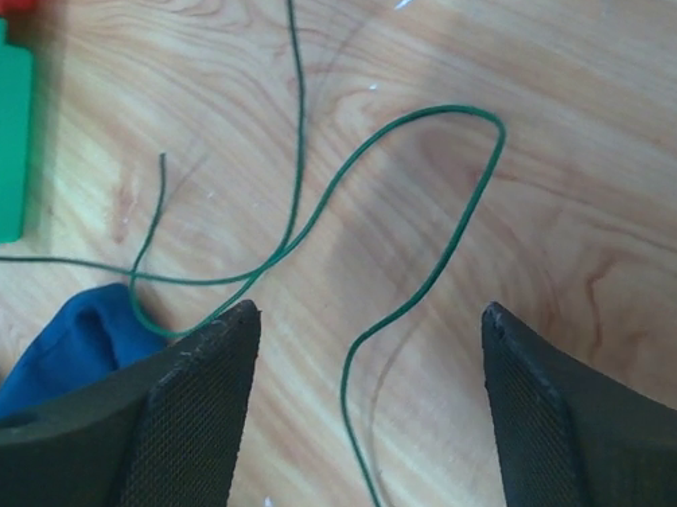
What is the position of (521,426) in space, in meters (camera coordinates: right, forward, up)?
(0.034, 0.104, -0.032)

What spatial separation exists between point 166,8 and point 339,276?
5.46 inches

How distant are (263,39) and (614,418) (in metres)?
0.174

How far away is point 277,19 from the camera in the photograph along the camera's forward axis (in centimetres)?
19.8

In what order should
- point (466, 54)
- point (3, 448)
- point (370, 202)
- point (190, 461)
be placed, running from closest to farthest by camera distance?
point (3, 448) < point (190, 461) < point (466, 54) < point (370, 202)

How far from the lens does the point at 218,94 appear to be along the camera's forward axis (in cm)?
21.9

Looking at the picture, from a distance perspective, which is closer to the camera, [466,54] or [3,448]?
[3,448]

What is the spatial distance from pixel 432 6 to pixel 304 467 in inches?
5.96

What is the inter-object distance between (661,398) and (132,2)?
0.819 feet

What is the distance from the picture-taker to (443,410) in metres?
0.162

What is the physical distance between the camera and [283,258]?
0.201m

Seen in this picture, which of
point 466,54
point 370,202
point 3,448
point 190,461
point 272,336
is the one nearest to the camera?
point 3,448

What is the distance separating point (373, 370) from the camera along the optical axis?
17.7cm

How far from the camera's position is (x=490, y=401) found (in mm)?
138

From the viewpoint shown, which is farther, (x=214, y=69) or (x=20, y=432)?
(x=214, y=69)

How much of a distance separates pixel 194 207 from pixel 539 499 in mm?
175

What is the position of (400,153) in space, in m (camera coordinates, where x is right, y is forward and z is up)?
(0.018, 0.168, 0.029)

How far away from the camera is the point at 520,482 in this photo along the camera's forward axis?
4.13 inches

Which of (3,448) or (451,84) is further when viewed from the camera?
(451,84)

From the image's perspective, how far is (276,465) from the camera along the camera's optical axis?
20.7 cm

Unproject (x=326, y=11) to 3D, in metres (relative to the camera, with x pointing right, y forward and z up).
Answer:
(-0.004, 0.184, 0.078)

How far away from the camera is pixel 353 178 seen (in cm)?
18.0

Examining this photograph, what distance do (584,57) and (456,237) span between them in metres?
0.056
